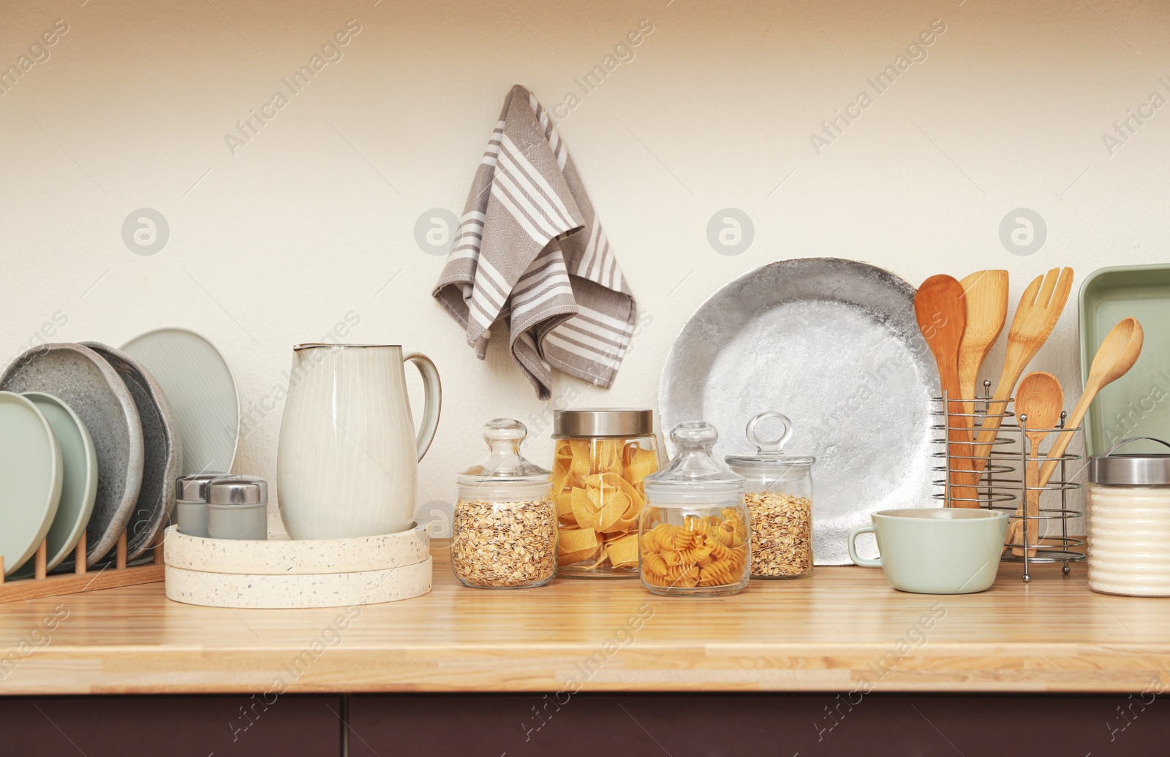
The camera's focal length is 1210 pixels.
| deeper object, the wooden spoon at (945, 349) vs the round white tray at (297, 587) | wooden spoon |
| the wooden fork depth from viewpoint (cm) | 126 |
| pixel (74, 508) z-depth (cm) | 116 |
| estimated depth of the hanging dish towel at (537, 257) (cm) | 131 |
